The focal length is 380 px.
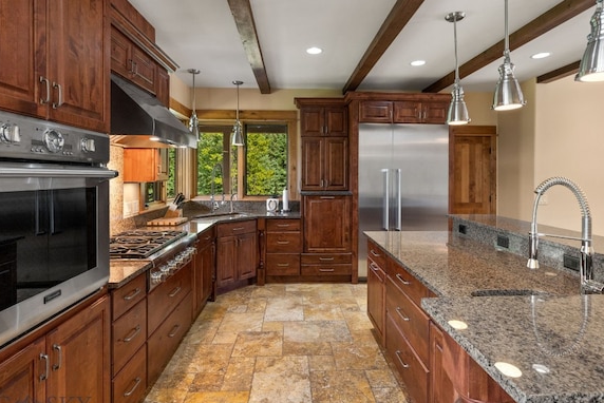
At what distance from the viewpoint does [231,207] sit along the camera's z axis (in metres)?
5.24

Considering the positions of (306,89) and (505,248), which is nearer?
(505,248)

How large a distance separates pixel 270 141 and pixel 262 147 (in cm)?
15

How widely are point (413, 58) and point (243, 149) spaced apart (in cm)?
263

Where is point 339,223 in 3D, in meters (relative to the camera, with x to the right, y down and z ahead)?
(0.49, 0.29, 4.95)

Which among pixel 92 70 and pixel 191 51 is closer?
pixel 92 70

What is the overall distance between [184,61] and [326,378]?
11.7 feet

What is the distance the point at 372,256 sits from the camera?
3120 millimetres

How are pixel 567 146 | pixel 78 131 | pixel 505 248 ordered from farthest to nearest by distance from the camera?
pixel 567 146 → pixel 505 248 → pixel 78 131

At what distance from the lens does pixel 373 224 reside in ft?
15.9

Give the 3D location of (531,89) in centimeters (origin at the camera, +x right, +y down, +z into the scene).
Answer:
(304, -149, 501)

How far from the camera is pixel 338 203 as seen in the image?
4.94 meters

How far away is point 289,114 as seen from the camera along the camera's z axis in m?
5.48

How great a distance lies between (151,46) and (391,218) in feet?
11.0

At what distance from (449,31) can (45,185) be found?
11.2 feet

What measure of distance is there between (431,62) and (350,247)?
7.96 feet

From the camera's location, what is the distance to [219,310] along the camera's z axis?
3.88 m

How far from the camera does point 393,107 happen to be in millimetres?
4784

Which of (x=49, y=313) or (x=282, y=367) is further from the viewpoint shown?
(x=282, y=367)

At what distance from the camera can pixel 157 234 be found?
2.99 meters

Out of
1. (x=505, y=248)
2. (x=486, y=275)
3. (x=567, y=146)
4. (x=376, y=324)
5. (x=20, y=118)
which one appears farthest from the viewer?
(x=567, y=146)

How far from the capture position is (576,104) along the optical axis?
4976 mm

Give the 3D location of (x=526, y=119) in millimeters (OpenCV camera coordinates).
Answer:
(3046, -1108, 5124)
